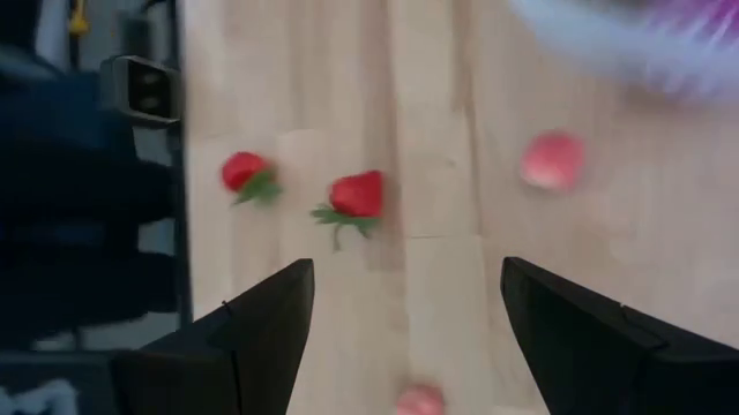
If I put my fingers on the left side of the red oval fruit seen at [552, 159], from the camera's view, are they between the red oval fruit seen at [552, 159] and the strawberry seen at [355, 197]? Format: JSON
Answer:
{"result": "yes"}
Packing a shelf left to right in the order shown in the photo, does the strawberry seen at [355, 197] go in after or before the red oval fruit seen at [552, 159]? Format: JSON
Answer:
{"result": "before"}
